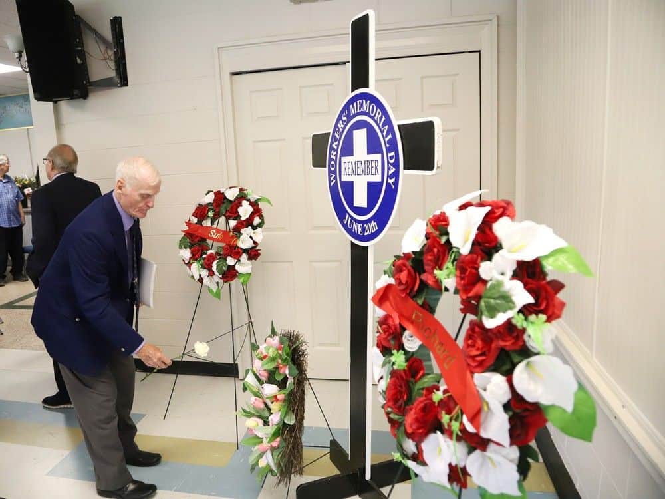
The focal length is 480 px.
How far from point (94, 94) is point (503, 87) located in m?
2.70

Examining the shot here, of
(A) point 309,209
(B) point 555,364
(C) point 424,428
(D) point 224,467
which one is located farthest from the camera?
(A) point 309,209

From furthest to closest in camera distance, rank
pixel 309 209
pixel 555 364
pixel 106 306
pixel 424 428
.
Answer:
pixel 309 209
pixel 106 306
pixel 424 428
pixel 555 364

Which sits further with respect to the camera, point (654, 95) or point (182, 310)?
point (182, 310)

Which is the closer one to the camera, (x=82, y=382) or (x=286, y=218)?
(x=82, y=382)

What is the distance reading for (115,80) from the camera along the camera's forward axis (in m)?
3.23

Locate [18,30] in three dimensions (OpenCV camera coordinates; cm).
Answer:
(-349, -243, 536)

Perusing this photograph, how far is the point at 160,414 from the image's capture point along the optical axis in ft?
9.68

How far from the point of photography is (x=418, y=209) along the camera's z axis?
3000 millimetres

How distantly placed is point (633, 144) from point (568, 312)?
2.97ft

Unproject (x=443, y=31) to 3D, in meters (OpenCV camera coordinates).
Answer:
(0.64, -1.24, 2.75)

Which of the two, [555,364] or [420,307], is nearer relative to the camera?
[555,364]

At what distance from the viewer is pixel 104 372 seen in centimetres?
216

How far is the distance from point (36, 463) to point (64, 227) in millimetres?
1277

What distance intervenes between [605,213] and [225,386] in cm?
262

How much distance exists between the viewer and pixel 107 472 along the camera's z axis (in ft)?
7.02

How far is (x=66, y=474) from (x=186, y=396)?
0.88 m

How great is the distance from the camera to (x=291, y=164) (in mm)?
3133

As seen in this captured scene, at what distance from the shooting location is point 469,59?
109 inches

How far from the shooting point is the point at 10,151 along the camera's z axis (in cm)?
1101

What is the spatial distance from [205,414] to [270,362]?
124cm

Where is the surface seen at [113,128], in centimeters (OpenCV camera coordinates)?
(-152, -84, 335)

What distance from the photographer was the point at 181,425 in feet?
9.23
